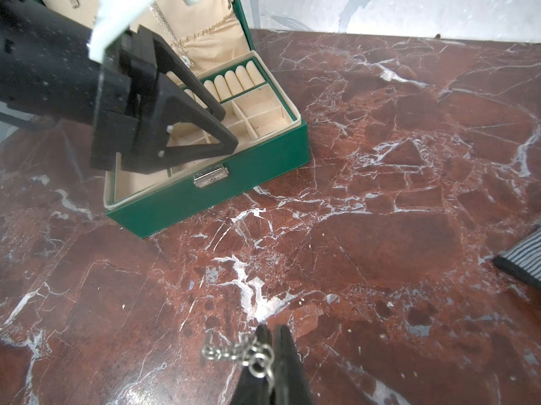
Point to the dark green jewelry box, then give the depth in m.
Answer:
(221, 196), 0.279 m

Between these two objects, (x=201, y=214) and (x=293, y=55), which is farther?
(x=293, y=55)

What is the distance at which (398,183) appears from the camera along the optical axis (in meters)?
0.25

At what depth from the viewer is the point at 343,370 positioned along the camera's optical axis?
0.594 ft

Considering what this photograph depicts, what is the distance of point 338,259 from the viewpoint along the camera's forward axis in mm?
225

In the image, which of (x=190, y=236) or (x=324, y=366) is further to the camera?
(x=190, y=236)

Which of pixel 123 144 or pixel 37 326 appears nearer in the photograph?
pixel 123 144

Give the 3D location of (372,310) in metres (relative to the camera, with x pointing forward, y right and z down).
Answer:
(0.198, 0.089, 0.088)

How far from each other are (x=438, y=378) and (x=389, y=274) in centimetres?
7.4

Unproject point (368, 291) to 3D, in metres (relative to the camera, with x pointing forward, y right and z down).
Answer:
(0.205, 0.089, 0.076)

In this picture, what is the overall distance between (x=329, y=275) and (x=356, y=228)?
5.5 cm

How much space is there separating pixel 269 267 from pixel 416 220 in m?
0.15

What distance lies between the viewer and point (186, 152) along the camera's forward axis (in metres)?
0.19

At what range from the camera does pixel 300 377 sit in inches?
2.58

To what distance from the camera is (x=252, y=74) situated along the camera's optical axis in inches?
12.48

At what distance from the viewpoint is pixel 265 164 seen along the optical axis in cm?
26.7

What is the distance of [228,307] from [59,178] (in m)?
0.37

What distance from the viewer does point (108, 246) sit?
28.9 cm

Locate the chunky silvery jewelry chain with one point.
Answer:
[231,351]
